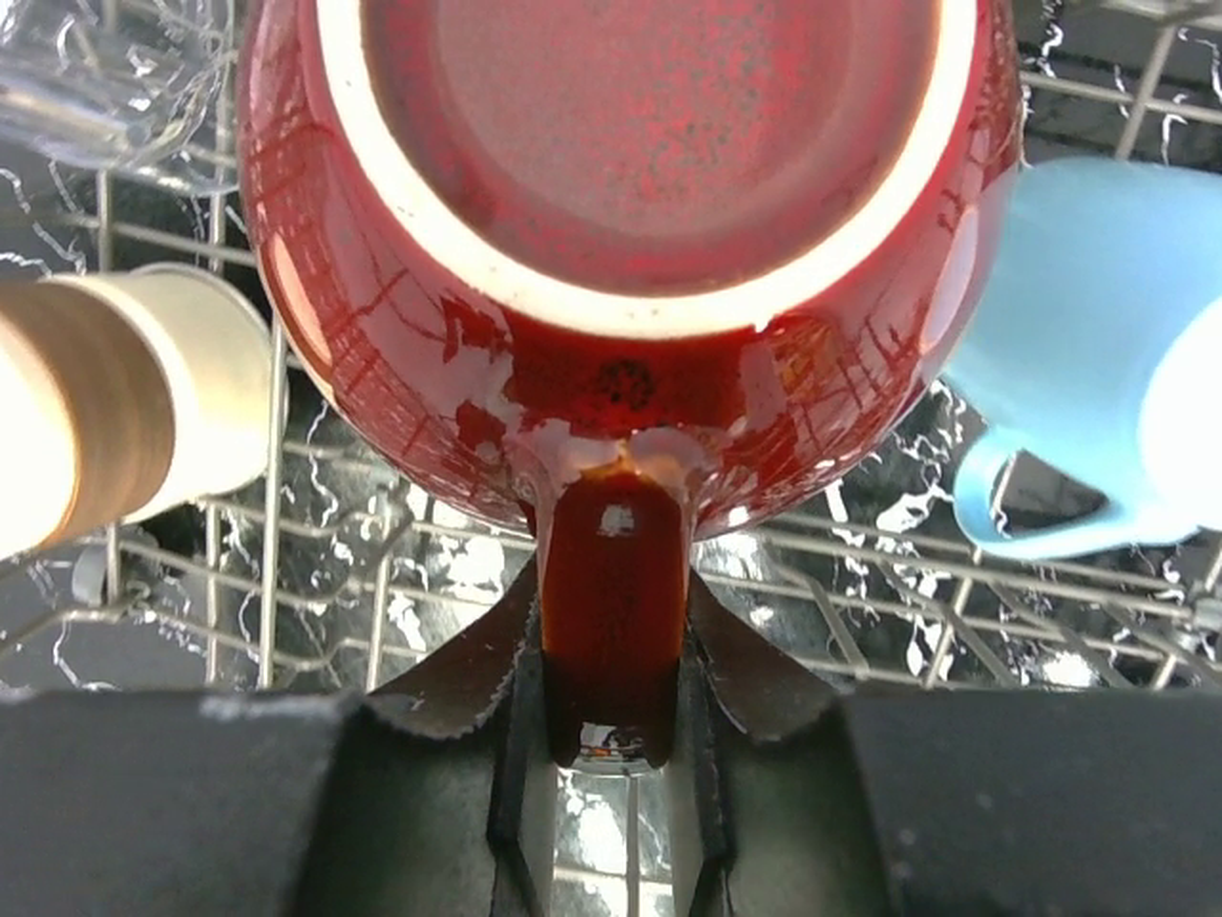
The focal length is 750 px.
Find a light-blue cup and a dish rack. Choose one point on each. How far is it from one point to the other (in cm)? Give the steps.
Light-blue cup: at (1089, 354), depth ≈ 16.8 cm
Dish rack: at (363, 593), depth ≈ 13.0 cm
Offset across the image ≈ 15.9 cm
Depth offset = 16.8 - 13.0 = 3.8 cm
Distance = √(offset across the image² + depth offset²) = √(15.9² + 3.8²) = 16.3 cm
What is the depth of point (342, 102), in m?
0.08
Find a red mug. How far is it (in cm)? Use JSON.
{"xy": [621, 266], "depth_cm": 8.2}
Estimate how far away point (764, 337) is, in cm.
8.7
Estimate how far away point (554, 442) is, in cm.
9.4
